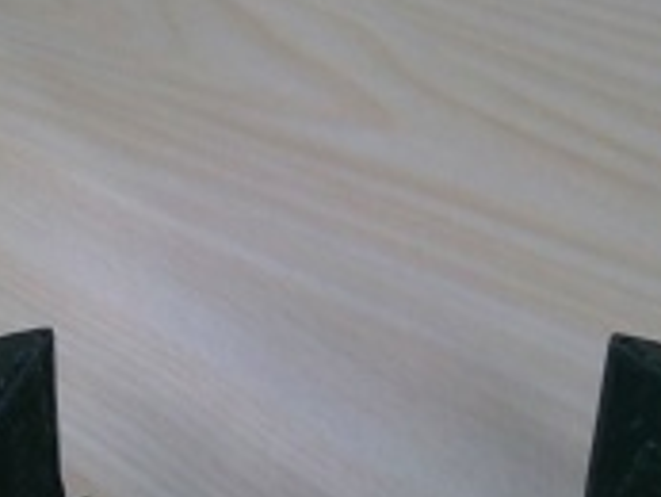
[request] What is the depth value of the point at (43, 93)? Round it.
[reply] 20 cm
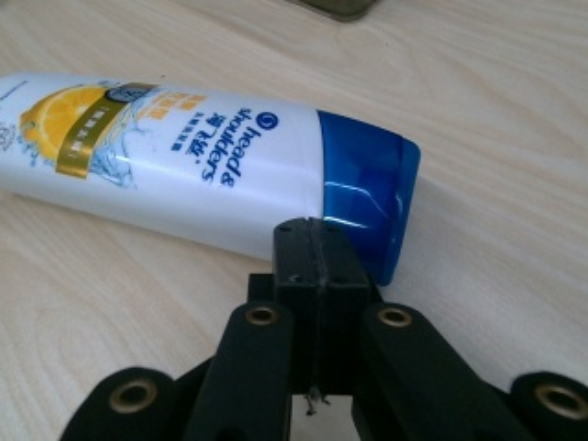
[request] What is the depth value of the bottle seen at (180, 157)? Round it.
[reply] 12 cm
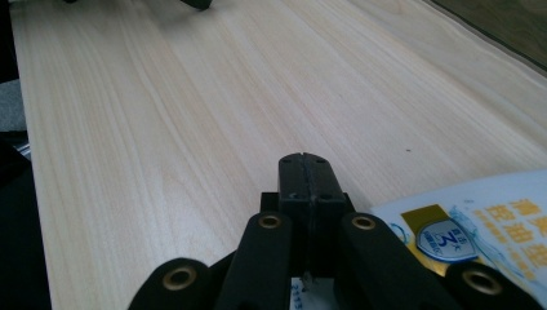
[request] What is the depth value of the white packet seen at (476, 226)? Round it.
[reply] 9 cm
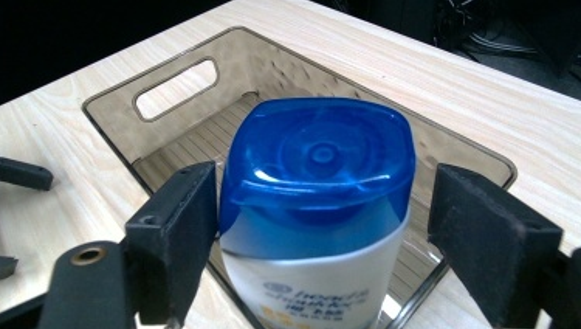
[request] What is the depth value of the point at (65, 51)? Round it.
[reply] 72 cm
